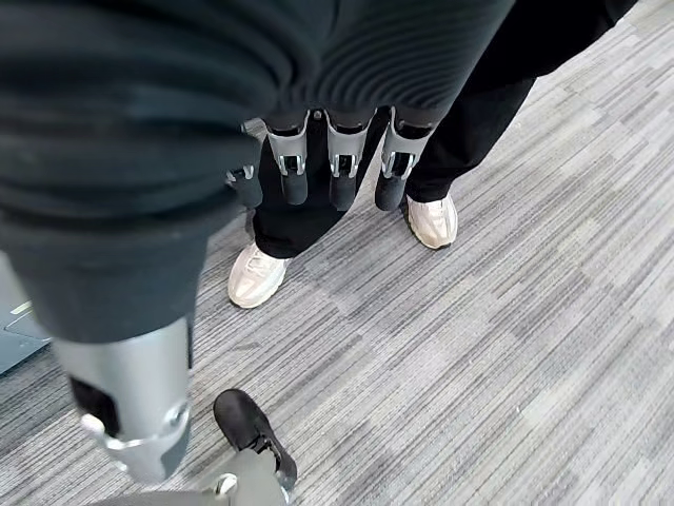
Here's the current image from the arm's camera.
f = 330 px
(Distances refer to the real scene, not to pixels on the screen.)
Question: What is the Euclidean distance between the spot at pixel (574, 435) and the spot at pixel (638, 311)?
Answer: Roughly 311 millimeters in a straight line.

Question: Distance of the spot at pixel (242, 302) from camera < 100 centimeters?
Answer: yes

